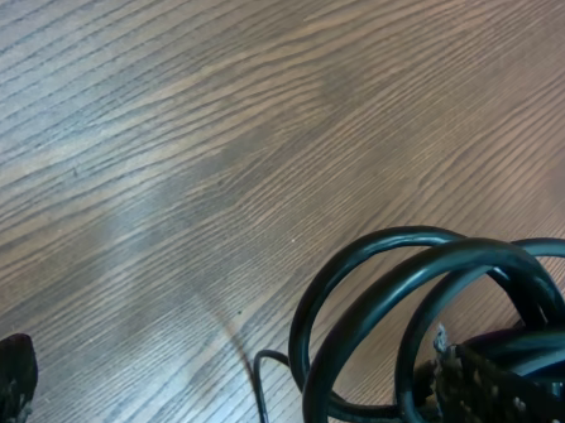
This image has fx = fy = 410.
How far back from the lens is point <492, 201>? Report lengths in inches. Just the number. 17.0
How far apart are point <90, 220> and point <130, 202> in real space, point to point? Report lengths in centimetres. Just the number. 2.7
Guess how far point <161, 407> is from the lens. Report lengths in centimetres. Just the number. 27.2
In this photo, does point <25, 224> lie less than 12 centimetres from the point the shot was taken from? No
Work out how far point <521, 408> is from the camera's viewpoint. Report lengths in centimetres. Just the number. 7.2
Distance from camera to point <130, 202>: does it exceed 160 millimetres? Yes
